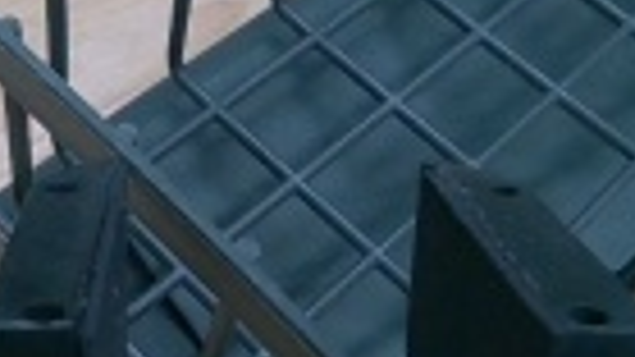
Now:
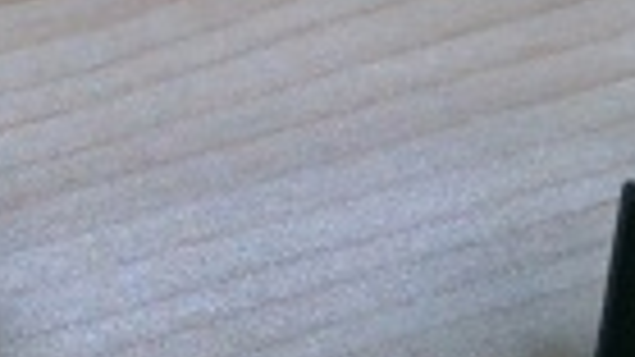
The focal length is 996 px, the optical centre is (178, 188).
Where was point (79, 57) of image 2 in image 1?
out of view
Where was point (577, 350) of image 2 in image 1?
out of view
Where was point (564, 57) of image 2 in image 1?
out of view
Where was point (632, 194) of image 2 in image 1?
on the gripper
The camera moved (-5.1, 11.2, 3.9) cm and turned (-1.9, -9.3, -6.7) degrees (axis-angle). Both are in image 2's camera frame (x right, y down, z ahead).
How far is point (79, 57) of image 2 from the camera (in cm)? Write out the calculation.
In image 1: out of view, so can't triangulate
Estimated depth ≈ 12.8 cm
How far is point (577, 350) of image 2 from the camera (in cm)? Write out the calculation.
In image 1: out of view, so can't triangulate
Estimated depth ≈ 11.1 cm
